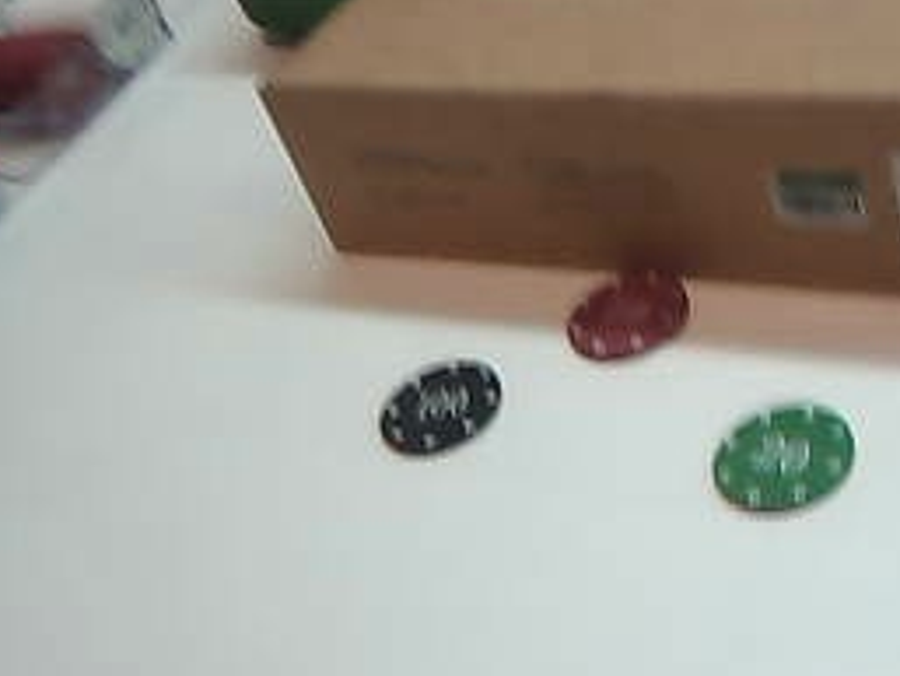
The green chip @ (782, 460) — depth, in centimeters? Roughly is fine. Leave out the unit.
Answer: 42
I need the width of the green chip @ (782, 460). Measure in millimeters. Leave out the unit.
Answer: 39
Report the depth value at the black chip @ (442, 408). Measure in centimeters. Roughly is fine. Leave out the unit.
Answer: 48
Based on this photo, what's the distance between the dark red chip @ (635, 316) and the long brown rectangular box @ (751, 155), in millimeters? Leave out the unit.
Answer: 67
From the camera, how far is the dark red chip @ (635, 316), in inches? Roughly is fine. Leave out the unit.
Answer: 19
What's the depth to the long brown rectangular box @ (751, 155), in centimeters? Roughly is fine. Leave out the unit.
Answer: 45
